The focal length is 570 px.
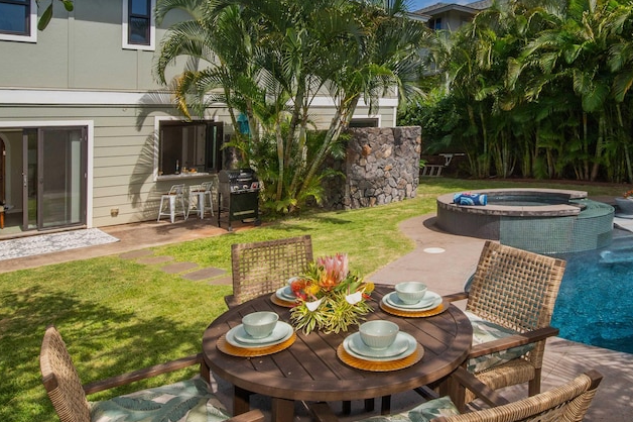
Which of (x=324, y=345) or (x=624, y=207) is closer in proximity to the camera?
(x=324, y=345)

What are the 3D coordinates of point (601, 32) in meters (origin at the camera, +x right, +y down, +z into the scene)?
(7.58, -4.73, 15.17)

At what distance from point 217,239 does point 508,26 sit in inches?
474

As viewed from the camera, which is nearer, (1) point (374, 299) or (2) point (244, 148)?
(1) point (374, 299)

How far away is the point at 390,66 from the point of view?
463 inches

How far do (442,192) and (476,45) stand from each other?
4.72 m

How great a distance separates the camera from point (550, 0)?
16.3 metres

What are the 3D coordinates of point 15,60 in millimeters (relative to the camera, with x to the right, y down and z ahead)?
(-5560, -2784, 10554)

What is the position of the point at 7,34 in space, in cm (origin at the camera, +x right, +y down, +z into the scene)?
(-565, -322, 1045)

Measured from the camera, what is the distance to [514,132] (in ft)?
56.7

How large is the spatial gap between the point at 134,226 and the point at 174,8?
4.67m

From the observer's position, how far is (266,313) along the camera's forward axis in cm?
341

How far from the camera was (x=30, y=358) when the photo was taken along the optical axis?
209 inches

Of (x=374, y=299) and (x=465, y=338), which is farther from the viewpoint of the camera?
(x=374, y=299)

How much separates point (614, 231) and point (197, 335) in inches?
338

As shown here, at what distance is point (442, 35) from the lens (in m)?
18.4

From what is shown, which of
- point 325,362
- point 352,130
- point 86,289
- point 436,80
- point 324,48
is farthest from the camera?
point 436,80

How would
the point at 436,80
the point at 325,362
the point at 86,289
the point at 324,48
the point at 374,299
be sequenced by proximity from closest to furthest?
the point at 325,362 < the point at 374,299 < the point at 86,289 < the point at 324,48 < the point at 436,80

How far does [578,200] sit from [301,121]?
587 centimetres

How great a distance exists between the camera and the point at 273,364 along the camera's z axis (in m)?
3.04

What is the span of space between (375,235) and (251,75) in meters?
3.94

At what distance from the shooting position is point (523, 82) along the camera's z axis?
16699mm

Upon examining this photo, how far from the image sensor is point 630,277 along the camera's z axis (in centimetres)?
858
